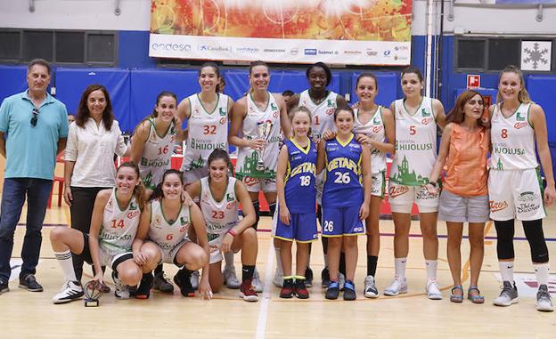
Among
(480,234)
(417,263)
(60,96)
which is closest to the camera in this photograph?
(480,234)

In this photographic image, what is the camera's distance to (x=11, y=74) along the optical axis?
13609 millimetres

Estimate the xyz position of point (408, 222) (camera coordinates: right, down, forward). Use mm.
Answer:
(968, 396, 5414)

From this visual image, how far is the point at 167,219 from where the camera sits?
16.9ft

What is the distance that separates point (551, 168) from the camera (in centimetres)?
518

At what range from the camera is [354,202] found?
528 centimetres

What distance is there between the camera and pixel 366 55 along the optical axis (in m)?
13.5

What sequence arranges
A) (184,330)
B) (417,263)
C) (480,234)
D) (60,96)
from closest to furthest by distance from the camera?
(184,330) → (480,234) → (417,263) → (60,96)

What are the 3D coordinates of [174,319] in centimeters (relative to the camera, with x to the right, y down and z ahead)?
(-65, 95, 460)

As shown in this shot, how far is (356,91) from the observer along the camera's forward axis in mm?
5422

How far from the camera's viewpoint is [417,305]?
202 inches

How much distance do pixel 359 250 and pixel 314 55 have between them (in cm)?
670

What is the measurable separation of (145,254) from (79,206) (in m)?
0.62

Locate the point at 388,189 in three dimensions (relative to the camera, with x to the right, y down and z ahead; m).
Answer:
(0.84, 0.15, 5.50)

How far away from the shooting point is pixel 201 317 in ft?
15.4

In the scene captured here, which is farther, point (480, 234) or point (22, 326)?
point (480, 234)

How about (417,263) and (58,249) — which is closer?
(58,249)

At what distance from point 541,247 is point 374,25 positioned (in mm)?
8963

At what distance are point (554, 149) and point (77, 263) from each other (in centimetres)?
1068

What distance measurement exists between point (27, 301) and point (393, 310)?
2.51 m

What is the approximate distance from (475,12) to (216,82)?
9.49 meters

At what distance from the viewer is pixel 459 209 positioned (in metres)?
5.18
